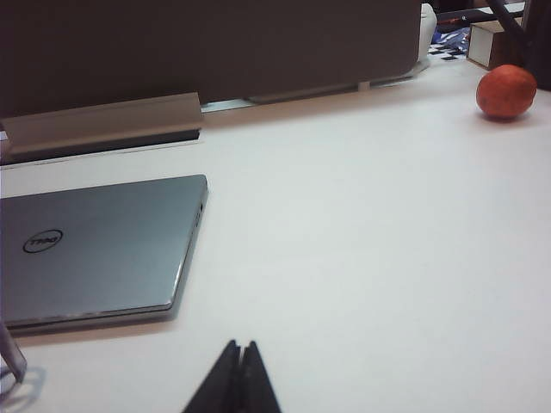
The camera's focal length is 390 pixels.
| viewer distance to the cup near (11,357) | 0.267 m |
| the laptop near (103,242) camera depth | 0.407 m |
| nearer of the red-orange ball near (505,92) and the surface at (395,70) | the red-orange ball near (505,92) |
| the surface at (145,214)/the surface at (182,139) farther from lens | the surface at (182,139) |
